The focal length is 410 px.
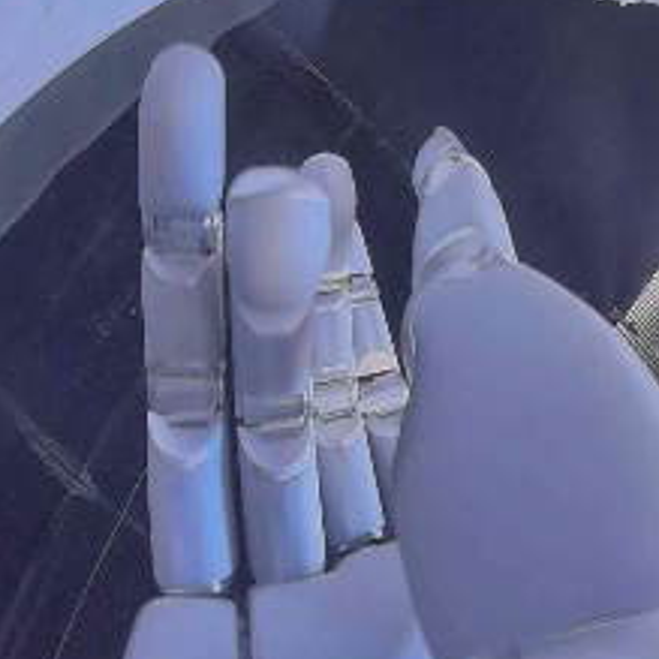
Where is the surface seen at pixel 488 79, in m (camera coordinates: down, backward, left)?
(-0.536, -0.930, -0.398)

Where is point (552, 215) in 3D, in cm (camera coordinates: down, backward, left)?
(-28.5, -109.5, -67.7)

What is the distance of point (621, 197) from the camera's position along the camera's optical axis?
994 millimetres

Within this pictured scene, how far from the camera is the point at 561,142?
969 millimetres

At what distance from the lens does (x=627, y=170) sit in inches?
37.15

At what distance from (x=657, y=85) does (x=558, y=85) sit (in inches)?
12.14

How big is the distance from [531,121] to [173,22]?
1007mm

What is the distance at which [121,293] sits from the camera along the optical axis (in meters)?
0.722

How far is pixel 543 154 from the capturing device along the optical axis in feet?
3.297

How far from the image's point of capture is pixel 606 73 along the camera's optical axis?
82.2 centimetres

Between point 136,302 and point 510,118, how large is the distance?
3.196 ft

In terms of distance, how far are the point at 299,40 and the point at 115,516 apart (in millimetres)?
877

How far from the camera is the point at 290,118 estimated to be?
0.859 metres

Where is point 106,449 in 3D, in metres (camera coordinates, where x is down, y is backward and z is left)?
(0.162, -0.658, 0.387)

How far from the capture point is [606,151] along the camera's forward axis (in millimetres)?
937

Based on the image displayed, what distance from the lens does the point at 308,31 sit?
888 millimetres
